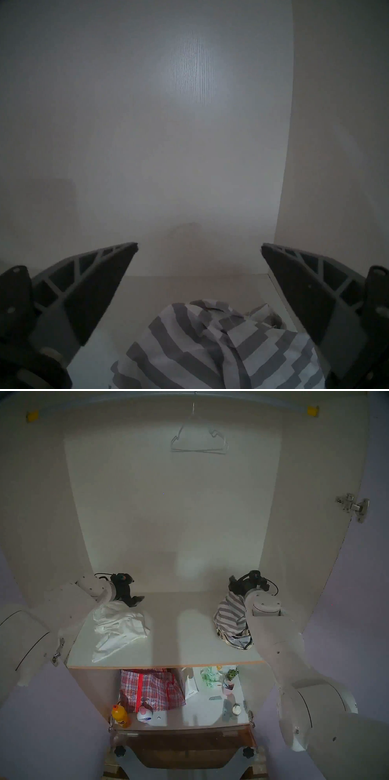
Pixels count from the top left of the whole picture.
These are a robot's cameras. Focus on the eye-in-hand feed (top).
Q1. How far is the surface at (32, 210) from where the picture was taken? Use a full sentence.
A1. The surface at (32, 210) sits 43.7 centimeters from the camera.

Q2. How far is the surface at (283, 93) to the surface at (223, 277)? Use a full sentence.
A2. The vector from the surface at (283, 93) to the surface at (223, 277) has a length of 46.4 centimeters.

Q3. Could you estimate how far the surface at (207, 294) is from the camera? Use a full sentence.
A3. Looking through the camera, the surface at (207, 294) is about 44.1 centimeters away.

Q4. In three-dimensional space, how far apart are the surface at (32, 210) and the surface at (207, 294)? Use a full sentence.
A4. Taking depth into account, the surface at (32, 210) and the surface at (207, 294) are 48.1 centimeters apart.

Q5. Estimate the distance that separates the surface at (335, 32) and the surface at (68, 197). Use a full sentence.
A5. As the crow flies, the surface at (335, 32) to the surface at (68, 197) is 60.4 centimeters.

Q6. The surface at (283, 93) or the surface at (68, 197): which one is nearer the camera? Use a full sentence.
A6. Looking at the surface at (283, 93) and the surface at (68, 197), the camera sits closer to the surface at (283, 93).

